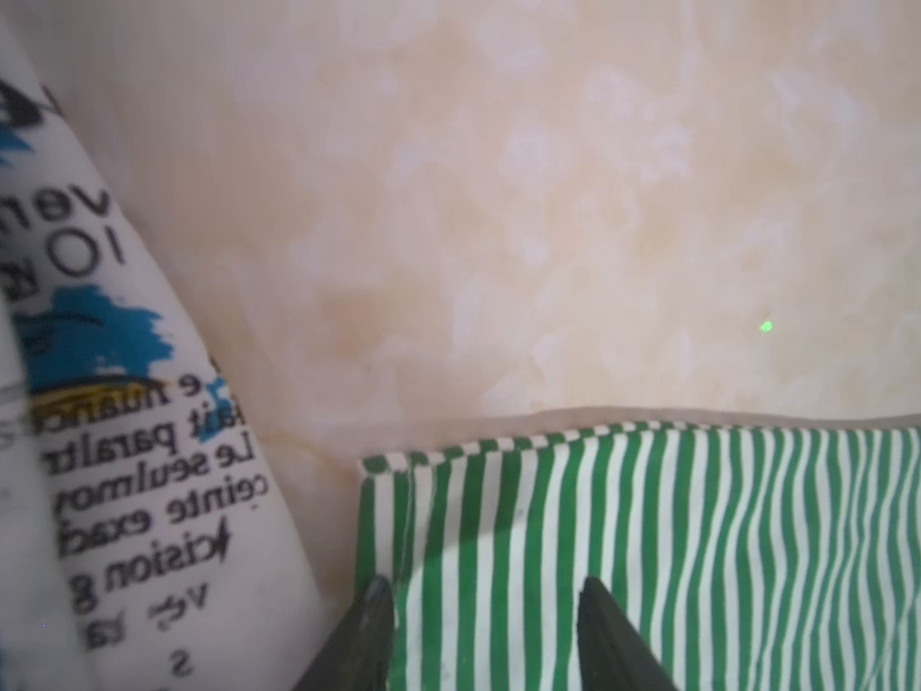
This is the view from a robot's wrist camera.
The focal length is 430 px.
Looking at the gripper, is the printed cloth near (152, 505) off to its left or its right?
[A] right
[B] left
B

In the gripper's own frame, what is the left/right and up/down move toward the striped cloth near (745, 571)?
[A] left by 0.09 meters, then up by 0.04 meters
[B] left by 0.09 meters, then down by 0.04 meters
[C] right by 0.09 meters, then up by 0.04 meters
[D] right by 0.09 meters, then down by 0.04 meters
D

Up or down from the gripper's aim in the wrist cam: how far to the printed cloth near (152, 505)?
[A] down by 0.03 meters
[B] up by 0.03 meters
B

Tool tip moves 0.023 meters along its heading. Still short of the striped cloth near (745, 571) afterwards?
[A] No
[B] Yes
B

